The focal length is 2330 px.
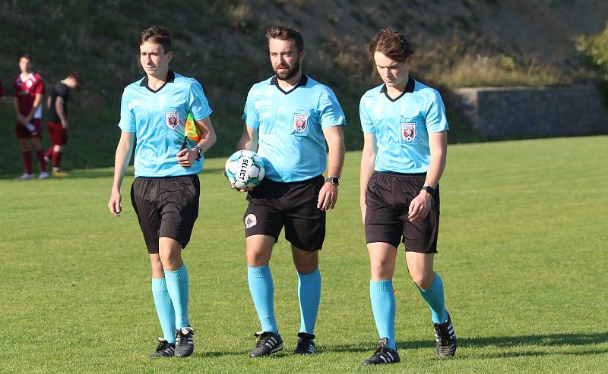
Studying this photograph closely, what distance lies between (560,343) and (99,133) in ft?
154

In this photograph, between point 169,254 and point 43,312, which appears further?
point 43,312

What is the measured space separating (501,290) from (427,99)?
651 cm

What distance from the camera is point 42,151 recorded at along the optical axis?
45000mm

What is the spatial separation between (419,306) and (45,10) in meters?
57.2

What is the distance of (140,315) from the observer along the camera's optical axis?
17.9 meters

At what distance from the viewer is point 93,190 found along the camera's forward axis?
40250 mm

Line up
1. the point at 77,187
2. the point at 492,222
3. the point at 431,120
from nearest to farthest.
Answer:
the point at 431,120
the point at 492,222
the point at 77,187

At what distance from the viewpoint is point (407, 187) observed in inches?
555

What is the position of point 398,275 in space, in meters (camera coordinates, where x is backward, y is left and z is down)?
(-22.16, -0.90, 0.85)

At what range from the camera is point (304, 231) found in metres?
14.8

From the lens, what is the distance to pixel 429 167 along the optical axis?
1383cm

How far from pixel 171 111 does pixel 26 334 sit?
8.82 ft

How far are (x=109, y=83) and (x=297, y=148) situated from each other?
184ft

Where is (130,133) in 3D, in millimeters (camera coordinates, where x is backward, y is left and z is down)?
(-14867, 1109, -340)

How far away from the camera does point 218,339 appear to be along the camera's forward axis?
15.9m

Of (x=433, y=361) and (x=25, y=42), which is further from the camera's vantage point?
(x=25, y=42)

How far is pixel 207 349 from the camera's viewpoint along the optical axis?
1510cm

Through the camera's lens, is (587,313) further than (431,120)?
Yes

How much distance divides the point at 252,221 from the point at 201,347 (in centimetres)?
108

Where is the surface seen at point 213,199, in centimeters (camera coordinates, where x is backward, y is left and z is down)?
(-3706, 145, 21)

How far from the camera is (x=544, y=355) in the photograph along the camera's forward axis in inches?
560

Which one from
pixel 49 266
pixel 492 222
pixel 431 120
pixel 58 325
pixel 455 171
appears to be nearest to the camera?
pixel 431 120
